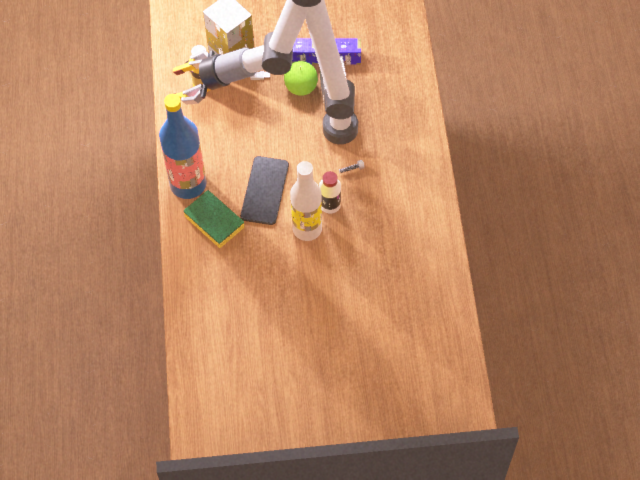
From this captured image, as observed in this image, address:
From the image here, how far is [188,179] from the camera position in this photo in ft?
8.812

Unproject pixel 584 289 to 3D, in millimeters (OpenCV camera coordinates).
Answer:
(705, 132, 3576)

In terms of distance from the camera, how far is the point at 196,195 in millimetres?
2749

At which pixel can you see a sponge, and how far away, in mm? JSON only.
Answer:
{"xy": [214, 218], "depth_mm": 2701}

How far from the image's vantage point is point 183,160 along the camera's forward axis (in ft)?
8.600

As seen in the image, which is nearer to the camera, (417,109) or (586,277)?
(417,109)

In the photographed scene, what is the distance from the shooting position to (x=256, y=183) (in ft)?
9.048

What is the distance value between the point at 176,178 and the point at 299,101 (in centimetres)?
34.8

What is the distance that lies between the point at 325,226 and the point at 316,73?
1.142 ft

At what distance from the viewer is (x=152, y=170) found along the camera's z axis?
3769 mm

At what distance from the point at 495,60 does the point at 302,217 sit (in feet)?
4.940

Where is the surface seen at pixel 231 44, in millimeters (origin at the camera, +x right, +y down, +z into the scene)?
(-183, -405, 2778)

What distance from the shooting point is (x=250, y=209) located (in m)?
2.729

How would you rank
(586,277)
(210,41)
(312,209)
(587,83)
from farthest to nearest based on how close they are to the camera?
1. (587,83)
2. (586,277)
3. (210,41)
4. (312,209)

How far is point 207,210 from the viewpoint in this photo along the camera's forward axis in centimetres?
271.0

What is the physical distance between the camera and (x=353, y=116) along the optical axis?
9.191 feet

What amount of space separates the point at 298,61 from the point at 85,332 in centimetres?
106.0

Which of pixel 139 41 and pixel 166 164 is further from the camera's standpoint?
pixel 139 41
